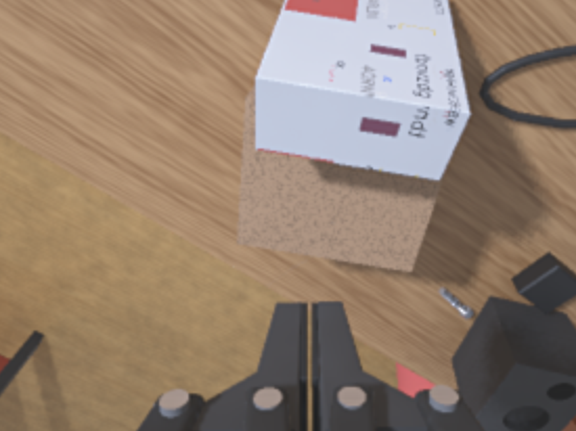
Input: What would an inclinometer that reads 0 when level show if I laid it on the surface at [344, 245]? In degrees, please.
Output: Around 0 degrees.
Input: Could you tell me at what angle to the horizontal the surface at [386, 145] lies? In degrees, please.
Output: Around 17 degrees.
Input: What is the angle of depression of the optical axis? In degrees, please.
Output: Around 57 degrees.
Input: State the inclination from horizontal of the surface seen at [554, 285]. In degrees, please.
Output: Around 1 degree.
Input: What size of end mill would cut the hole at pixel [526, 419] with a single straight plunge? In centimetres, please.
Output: Around 2.7 cm.
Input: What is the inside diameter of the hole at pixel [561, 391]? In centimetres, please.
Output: Around 1.6 cm.
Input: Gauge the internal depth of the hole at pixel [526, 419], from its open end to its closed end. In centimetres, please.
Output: Around 0.7 cm.
